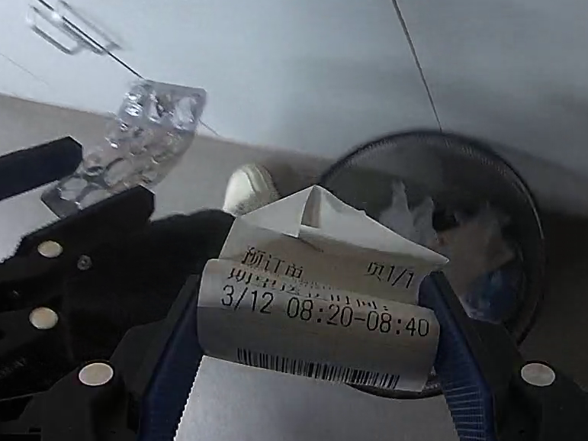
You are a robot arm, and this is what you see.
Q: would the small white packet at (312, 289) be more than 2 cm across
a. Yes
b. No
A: a
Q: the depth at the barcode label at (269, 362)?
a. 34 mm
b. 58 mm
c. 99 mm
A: c
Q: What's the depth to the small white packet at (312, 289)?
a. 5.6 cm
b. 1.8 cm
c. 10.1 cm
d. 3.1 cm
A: c
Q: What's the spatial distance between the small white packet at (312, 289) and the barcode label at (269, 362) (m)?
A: 0.019 m
